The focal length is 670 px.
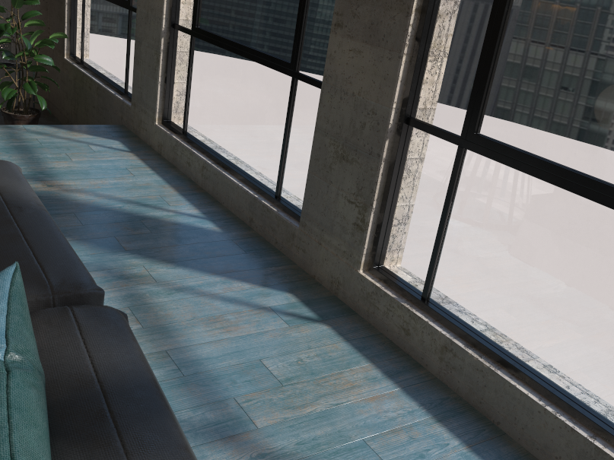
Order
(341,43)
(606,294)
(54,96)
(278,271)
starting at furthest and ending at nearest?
(54,96) → (278,271) → (341,43) → (606,294)

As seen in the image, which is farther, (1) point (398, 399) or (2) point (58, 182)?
(2) point (58, 182)

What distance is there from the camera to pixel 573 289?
6.64ft

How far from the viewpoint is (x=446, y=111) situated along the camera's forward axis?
2.38 m

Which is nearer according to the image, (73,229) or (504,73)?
(504,73)

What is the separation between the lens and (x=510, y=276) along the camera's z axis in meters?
2.21

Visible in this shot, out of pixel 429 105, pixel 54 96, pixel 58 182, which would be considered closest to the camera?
pixel 429 105

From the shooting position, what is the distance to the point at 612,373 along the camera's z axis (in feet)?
6.37

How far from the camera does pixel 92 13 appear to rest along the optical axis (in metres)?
5.54

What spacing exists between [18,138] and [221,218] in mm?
1650

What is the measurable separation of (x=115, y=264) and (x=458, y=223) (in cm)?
144

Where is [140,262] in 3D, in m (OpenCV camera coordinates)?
(-0.72, 0.14, 2.91)

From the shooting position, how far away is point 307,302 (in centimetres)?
280

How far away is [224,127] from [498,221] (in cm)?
196

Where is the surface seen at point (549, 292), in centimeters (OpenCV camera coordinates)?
(74, 19, 209)

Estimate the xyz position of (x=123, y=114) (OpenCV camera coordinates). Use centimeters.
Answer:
(-135, -85, 491)

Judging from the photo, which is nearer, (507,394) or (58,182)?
(507,394)

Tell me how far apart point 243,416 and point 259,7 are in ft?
6.97

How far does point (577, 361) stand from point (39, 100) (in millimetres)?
4805

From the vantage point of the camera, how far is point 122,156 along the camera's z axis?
167 inches

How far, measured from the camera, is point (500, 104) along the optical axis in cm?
218

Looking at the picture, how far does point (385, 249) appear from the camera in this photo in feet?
8.91

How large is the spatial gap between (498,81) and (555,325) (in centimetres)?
79
